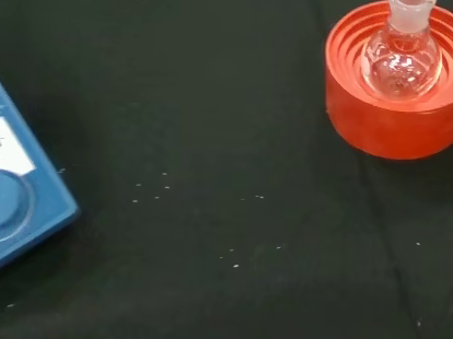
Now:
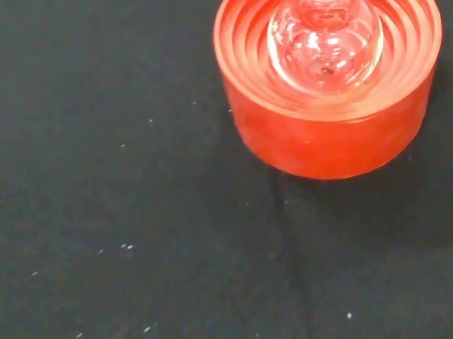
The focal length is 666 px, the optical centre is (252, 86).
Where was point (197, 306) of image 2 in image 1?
[311, 236]
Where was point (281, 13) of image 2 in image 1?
[373, 40]
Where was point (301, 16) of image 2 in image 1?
[389, 42]
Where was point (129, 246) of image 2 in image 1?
[261, 196]
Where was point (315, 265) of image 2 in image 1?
[392, 213]
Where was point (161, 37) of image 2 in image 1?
[273, 60]
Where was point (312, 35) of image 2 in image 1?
[394, 56]
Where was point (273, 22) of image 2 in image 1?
[366, 46]
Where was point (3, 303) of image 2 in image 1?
[177, 228]
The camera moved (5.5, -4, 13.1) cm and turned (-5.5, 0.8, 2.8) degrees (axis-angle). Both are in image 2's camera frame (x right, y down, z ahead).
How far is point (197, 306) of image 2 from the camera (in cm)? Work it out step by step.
Same point in image 1: (311, 236)
Lens distortion: small
With the camera's turn undone = (311, 236) rotated by (5.5, -0.8, -2.8) degrees = (306, 167)
Disparity in y = 167 - 306 = -139 px
Pixels from centre = 167 - 86 = 81 px
Depth = (focal length · move down - pixels from centre · move ahead) / disparity = (666 · (-4) - 81 · 13.1) / (-139) = (-2664 - 1061.1) / (-139) = -3725.1 / (-139) = 26.8 cm
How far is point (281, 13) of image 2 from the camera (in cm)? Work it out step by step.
Same point in image 1: (373, 40)
Lens distortion: small
With the camera's turn undone = (373, 40) rotated by (5.5, -0.8, -2.8) degrees = (361, -30)
Disparity in x = 361 - 281 = 80 px
Pixels from centre = 361 - 252 = 109 px
Depth = (focal length · move right - pixels from centre · move ahead) / disparity = (666 · 5.5 - 109 · 13.1) / 80 = (3663 - 1427.9) / 80 = 2235.1 / 80 = 27.9 cm
